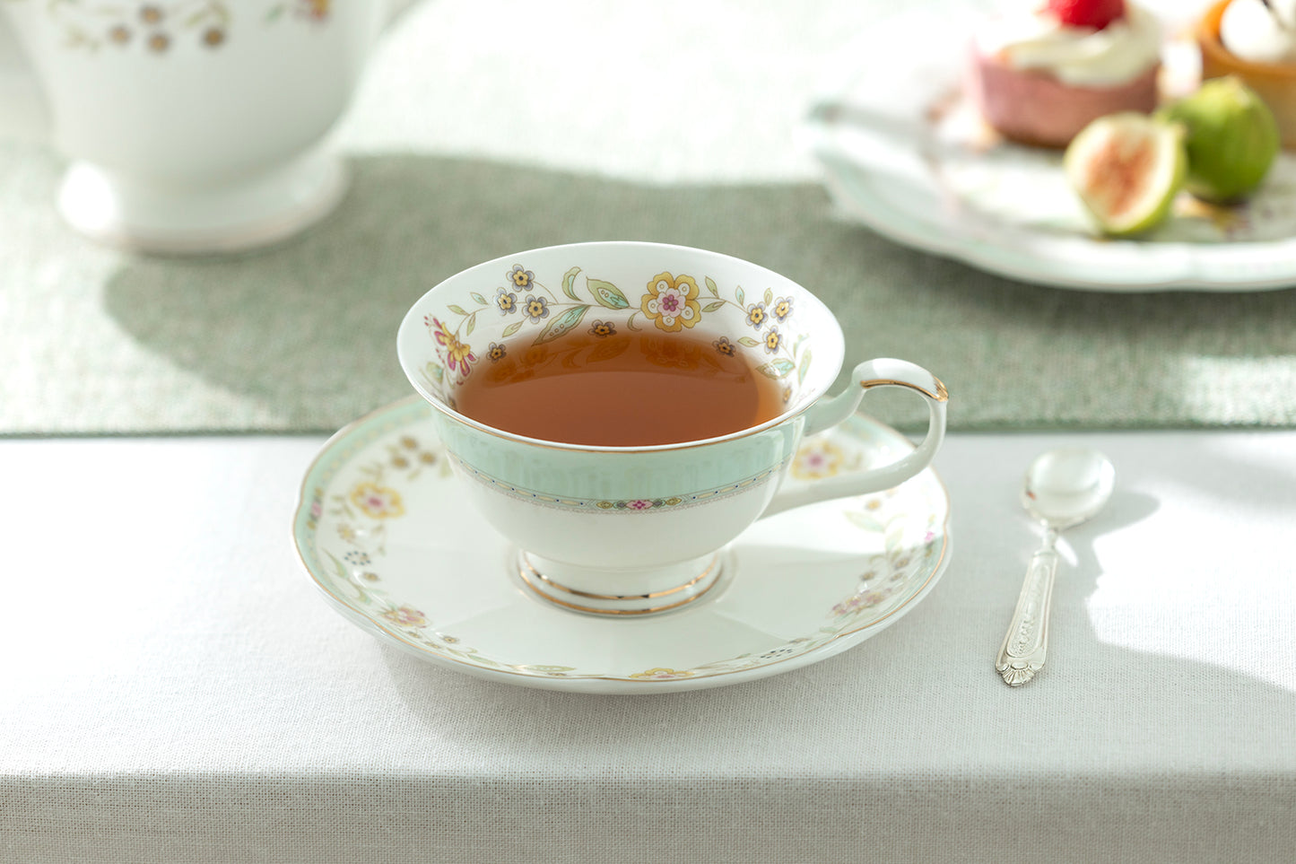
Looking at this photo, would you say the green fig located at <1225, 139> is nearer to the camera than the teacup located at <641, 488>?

No

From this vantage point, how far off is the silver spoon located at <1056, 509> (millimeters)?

Relative to the camera, the silver spoon located at <1056, 509> sits at a depth of 455mm.

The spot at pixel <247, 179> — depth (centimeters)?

The depth of the spot at pixel <247, 179> is 62cm.

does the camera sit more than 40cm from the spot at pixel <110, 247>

Yes

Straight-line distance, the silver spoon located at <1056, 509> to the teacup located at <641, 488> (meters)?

From the silver spoon located at <1056, 509> to the teacup located at <641, 488> it is 0.12m.

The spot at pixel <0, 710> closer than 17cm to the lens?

No

